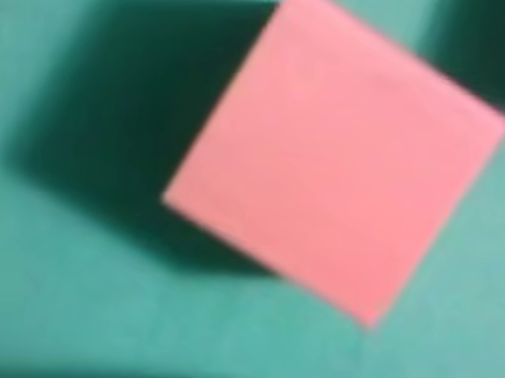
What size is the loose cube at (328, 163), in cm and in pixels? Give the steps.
Actual size ~ 3.1 cm
Edges: (262, 264), (405, 50)
Apparent size = sqrt((405 - 262)**2 + (264 - 50)**2) = 257 px
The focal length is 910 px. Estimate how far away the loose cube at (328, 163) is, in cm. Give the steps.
Depth = focal length * actual size / apparent size = 910 * 3.1 / 257 = 11.0 cm
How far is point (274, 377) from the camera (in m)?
0.14
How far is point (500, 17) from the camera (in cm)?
13.7
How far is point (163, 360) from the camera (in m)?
0.14
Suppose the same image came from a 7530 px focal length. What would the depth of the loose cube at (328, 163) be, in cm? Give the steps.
Depth = focal length * actual size / apparent size = 7530 * 3.1 / 257 = 90.8 cm
